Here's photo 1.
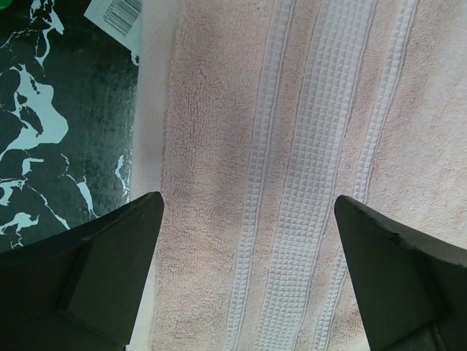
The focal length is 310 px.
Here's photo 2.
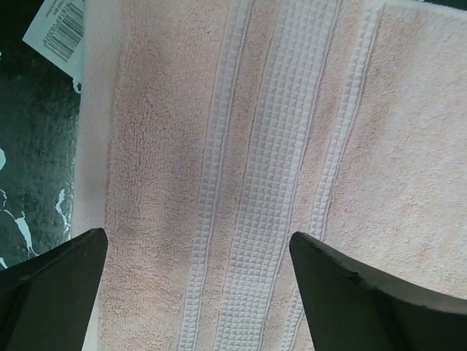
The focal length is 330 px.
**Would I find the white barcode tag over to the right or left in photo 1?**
left

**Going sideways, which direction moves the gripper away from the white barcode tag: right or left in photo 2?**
right

